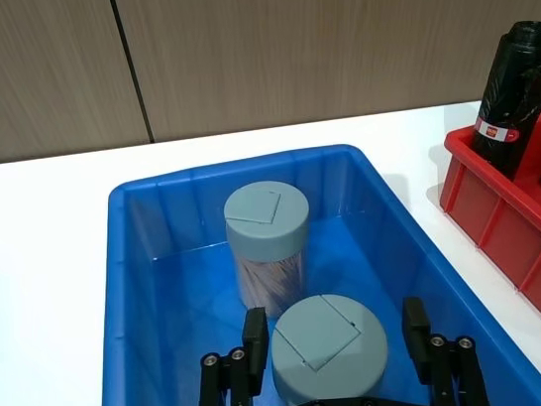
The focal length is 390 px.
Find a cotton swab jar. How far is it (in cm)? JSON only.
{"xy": [265, 211], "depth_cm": 21.1}
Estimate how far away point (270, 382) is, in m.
0.22
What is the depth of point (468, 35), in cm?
46.8
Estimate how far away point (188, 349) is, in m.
0.23
